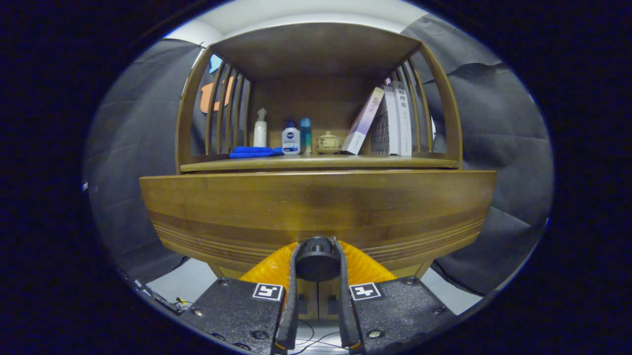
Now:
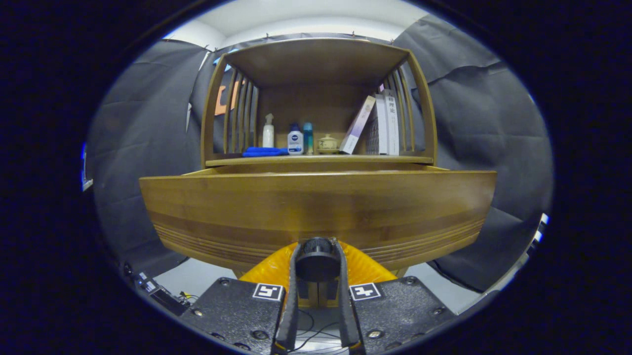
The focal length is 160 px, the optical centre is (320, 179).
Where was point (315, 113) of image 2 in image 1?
[314, 108]
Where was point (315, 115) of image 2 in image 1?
[314, 110]
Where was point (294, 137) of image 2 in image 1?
[290, 134]
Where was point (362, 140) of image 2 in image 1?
[368, 138]
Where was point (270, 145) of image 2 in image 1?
[262, 144]
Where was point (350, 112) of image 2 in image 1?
[354, 106]
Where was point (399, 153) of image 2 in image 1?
[412, 154]
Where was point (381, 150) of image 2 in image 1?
[391, 150]
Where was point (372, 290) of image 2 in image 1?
on the gripper
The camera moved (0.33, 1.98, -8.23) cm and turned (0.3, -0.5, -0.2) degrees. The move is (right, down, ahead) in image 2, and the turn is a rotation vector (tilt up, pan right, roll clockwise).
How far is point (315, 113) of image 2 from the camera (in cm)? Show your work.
In image 1: (314, 108)
Lens distortion: too large to triangulate
Estimated depth: about 62.0 cm
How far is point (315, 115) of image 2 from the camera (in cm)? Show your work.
In image 1: (314, 110)
Lens distortion: too large to triangulate
Estimated depth: about 62.2 cm
